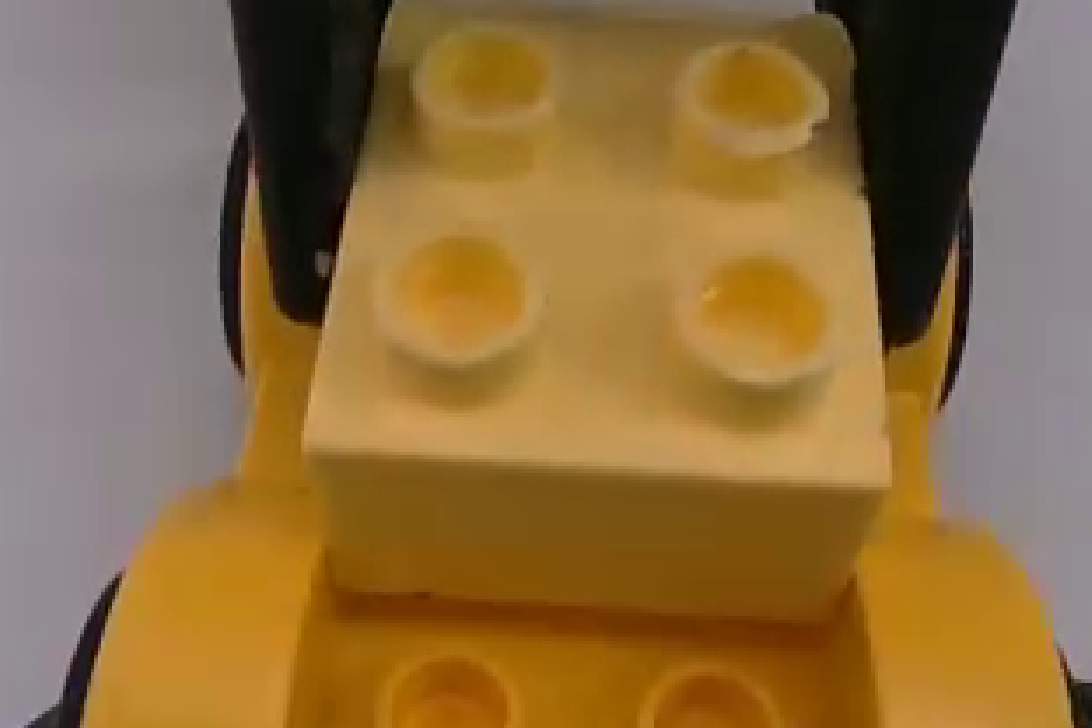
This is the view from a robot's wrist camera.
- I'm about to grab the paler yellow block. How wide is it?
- 0.032m.
